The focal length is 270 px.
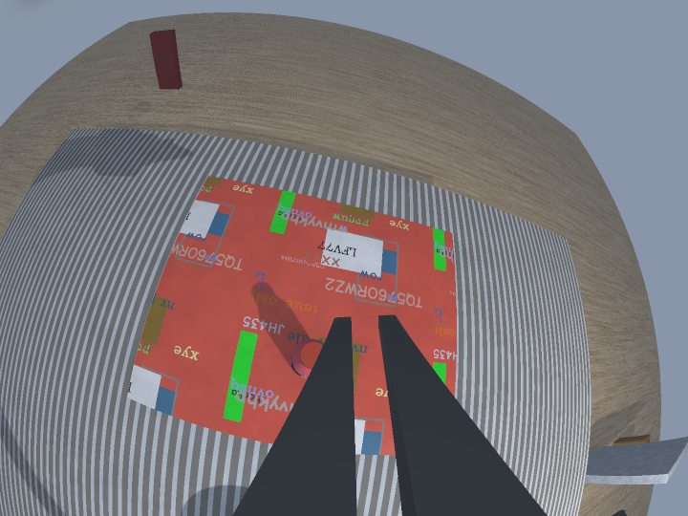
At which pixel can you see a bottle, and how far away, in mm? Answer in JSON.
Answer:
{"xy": [305, 356], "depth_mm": 281}

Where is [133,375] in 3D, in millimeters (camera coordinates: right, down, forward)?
(-312, 173, 294)

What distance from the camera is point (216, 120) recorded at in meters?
1.57

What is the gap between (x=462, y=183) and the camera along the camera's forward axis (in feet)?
5.86

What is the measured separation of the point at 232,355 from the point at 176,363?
89 mm

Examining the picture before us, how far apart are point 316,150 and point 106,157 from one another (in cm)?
130.5

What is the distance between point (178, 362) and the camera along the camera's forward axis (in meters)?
0.32

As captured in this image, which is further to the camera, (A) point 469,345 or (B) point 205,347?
(A) point 469,345

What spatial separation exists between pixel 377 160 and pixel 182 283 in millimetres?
1548

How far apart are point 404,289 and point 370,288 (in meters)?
0.06

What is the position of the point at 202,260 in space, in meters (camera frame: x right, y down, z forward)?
(-0.228, 0.004, 0.400)

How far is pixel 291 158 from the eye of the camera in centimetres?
53.8

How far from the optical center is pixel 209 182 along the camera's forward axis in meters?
0.47

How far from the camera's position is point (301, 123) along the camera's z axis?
1.71 metres

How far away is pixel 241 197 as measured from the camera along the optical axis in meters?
0.47

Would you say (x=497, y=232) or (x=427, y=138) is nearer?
(x=497, y=232)

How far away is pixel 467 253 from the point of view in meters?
0.53

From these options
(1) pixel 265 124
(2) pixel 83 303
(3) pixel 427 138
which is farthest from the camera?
(3) pixel 427 138
